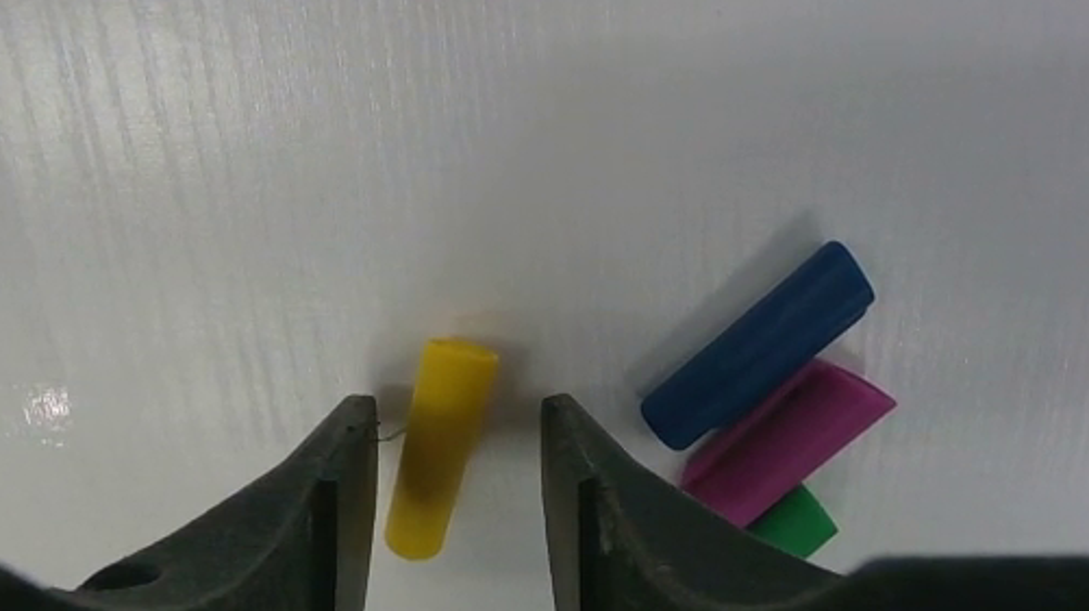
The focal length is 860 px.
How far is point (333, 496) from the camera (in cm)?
10.0
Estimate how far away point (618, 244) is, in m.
0.139
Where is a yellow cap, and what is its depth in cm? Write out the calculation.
Location: (457, 375)
Opposite edges: (405, 441), (468, 458)
Size in pixels = √((468 − 405)² + (458 − 441)²) = 65 px
Actual size ≈ 1.1 cm
Distance = focal length × actual size ÷ size in pixels = 860 × 1.1 ÷ 65 = 14.6 cm
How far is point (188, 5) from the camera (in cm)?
12.9
